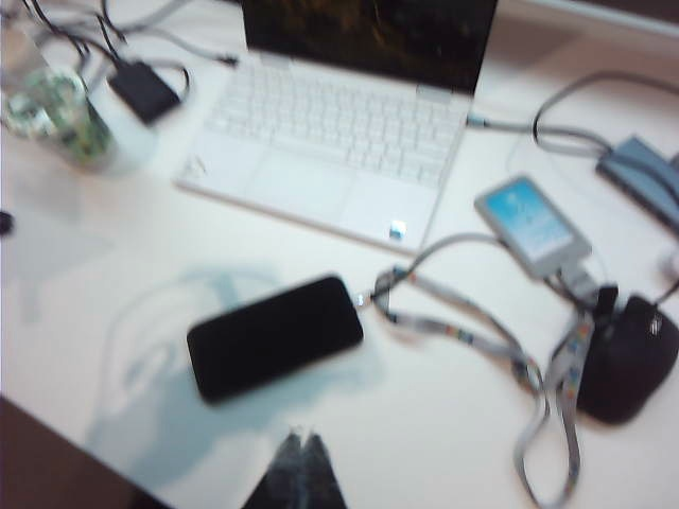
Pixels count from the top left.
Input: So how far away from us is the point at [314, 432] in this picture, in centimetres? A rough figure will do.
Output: It's about 44 centimetres away.
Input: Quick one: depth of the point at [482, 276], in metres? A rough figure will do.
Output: Looks like 0.48 metres.
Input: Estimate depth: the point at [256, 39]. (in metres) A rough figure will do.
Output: 0.62 metres, roughly.
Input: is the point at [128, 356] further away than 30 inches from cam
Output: No.
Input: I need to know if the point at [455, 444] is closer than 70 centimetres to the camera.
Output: Yes.
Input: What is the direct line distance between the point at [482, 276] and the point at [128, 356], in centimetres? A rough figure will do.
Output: That's roughly 36 centimetres.
